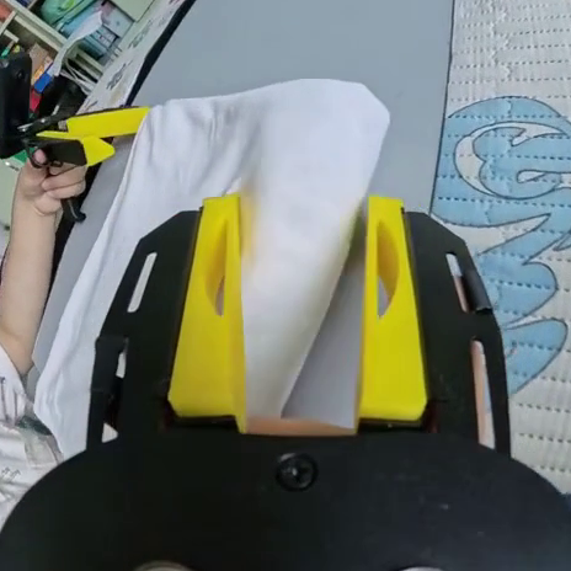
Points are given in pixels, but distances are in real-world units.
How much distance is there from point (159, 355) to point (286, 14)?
418mm

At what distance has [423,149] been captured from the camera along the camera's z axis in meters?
0.197

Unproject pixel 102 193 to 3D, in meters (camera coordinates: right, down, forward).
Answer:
(-0.257, -0.117, 0.436)

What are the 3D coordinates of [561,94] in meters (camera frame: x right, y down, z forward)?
(0.179, -0.112, 0.155)

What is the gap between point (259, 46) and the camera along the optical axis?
33.1cm

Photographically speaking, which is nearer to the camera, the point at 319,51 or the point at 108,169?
the point at 319,51

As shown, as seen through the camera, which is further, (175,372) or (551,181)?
(551,181)

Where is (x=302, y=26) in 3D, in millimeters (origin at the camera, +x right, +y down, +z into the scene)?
(16, -275, 302)

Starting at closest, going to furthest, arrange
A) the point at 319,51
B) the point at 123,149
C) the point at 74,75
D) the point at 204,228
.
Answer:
the point at 204,228 → the point at 319,51 → the point at 123,149 → the point at 74,75

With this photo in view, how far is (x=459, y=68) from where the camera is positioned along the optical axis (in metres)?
0.198

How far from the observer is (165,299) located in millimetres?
84

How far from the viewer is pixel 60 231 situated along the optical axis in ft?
1.676

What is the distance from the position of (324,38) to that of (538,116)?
219 millimetres

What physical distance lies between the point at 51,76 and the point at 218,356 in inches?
114.42

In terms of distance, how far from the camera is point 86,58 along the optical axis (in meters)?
1.926

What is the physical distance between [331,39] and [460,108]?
6.31 inches

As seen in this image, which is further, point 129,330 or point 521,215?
point 521,215

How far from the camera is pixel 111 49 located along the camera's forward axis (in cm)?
213.1

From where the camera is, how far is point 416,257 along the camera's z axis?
90mm

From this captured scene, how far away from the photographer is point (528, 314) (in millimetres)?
159

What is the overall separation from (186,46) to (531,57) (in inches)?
19.31

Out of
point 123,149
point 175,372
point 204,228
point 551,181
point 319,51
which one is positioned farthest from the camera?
point 123,149

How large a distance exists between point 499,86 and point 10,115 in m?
0.495
